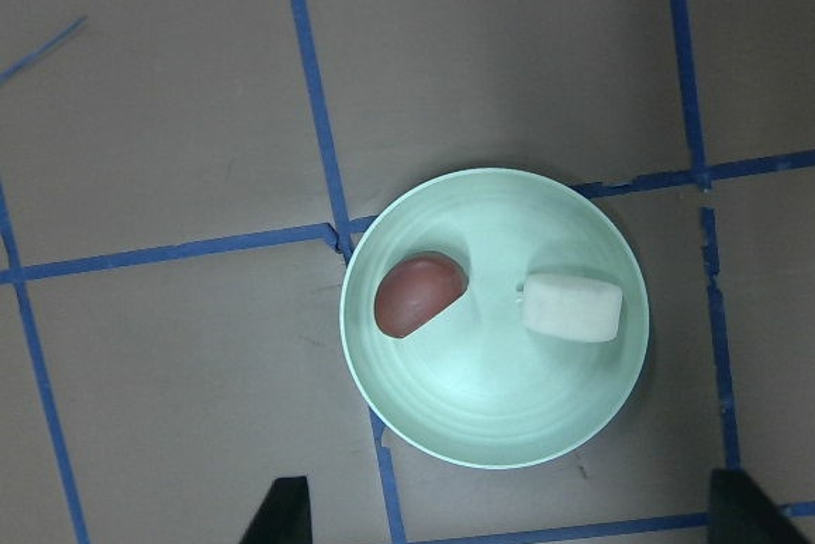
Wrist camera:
Prompt: Hey, is the green plate at (483, 392) within 69 cm of your fingertips right now? Return a boolean.
Response: true

